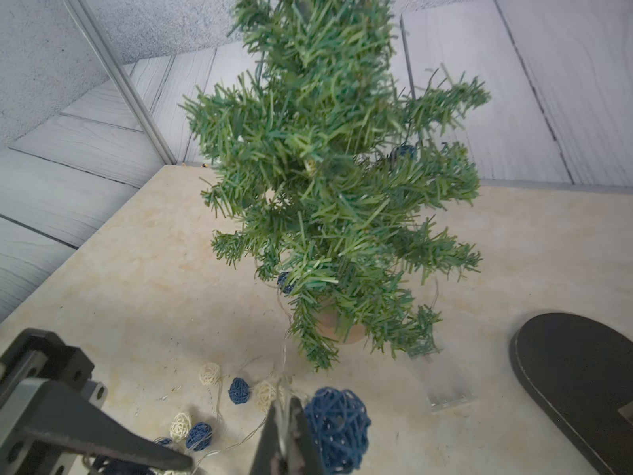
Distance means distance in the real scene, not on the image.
The distance from the spot at pixel (136, 199) to the spot at pixel (592, 62) is 910 mm.
Looking through the camera, the spot at pixel (500, 132) is about 493 mm away.
The distance from the spot at pixel (103, 337) to the spot at pixel (593, 327) is 694 mm.
The camera is separated from the spot at pixel (593, 327) by 333 mm.
The distance of the spot at pixel (500, 132) from the spot at pixel (141, 255) is about 718 mm.
Judging by eye, the spot at pixel (141, 255) is 539 mm from the camera.
The camera is separated from the spot at pixel (136, 199) by 686 mm.
The camera is separated from the spot at pixel (103, 337) by 418 mm.
